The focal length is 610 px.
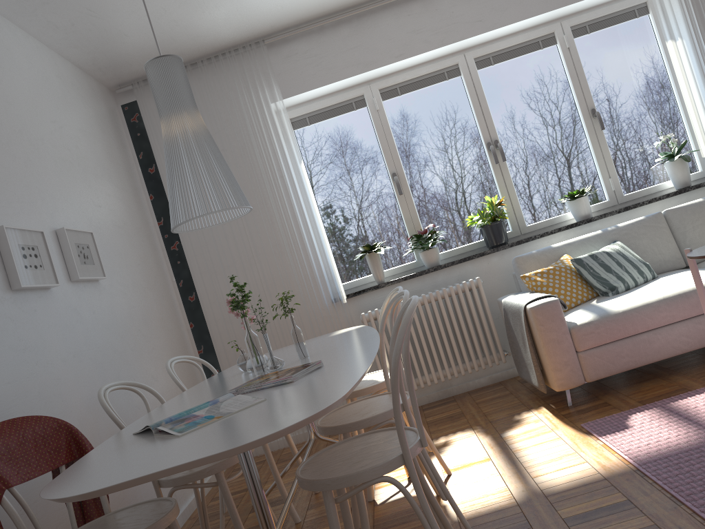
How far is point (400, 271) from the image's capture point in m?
4.68

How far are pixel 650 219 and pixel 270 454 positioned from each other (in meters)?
2.91

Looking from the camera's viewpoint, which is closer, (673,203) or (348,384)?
(348,384)

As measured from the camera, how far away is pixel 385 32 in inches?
176

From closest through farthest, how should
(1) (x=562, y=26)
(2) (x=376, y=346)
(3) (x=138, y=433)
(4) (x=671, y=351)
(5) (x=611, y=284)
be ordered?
1. (3) (x=138, y=433)
2. (2) (x=376, y=346)
3. (4) (x=671, y=351)
4. (5) (x=611, y=284)
5. (1) (x=562, y=26)

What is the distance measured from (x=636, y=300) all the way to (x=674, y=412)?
0.77 meters

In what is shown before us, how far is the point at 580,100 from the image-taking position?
462 centimetres

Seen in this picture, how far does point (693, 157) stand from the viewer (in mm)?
4627

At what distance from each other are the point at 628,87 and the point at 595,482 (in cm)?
340

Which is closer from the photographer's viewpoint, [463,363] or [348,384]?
[348,384]

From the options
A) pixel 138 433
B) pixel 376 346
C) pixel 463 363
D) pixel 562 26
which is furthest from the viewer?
pixel 562 26

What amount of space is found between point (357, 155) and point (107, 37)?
191 centimetres

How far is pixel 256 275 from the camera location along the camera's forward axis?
4.43 m

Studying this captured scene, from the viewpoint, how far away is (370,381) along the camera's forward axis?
3.04 m

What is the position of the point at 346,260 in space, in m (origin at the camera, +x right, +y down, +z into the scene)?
(-0.05, -0.12, 4.74)

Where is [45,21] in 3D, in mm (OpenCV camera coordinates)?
(-1707, -1410, 3397)

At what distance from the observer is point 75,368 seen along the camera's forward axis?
2856 mm

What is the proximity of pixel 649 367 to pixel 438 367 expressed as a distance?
4.35 feet

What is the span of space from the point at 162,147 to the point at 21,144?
4.89ft

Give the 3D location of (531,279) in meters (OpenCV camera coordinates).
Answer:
(1.11, 0.03, 3.79)

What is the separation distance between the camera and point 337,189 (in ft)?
15.6

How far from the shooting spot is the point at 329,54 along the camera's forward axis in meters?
4.48

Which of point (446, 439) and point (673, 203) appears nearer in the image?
point (446, 439)
